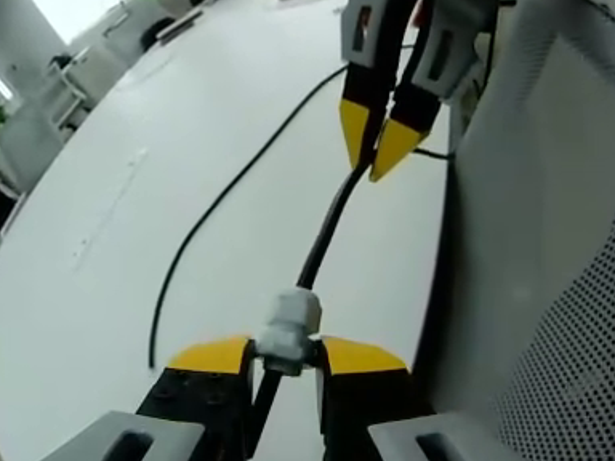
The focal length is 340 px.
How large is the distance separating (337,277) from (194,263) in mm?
192

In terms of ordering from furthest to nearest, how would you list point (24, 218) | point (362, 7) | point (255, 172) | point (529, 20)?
point (24, 218) → point (255, 172) → point (529, 20) → point (362, 7)

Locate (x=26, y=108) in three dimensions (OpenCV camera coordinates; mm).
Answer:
(-1236, -496, 1032)

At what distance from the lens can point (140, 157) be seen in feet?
2.085

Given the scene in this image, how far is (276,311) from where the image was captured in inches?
4.76

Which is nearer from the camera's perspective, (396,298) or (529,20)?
(529,20)

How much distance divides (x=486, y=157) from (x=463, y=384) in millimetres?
200

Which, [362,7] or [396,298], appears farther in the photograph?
[396,298]

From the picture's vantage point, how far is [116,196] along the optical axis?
0.589m

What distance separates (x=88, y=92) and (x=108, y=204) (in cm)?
301.5

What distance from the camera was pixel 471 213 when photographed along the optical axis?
11.79 inches

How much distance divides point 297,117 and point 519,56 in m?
0.357

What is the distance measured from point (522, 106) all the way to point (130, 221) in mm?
571

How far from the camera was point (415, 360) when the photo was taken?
0.273 m

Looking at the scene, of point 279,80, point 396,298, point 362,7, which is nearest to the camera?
point 362,7

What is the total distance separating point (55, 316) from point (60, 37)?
4289 millimetres

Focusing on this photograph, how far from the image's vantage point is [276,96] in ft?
1.832

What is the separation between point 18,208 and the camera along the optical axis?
1201 millimetres

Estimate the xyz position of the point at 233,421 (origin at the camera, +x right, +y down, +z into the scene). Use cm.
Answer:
(-1.6, 4.4, 6.6)

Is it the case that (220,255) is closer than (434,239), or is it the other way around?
(434,239)

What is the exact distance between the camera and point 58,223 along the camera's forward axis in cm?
64.4

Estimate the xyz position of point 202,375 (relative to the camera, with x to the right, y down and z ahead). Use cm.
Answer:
(-2.7, 4.0, 8.2)

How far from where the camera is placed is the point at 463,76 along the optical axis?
0.136 metres
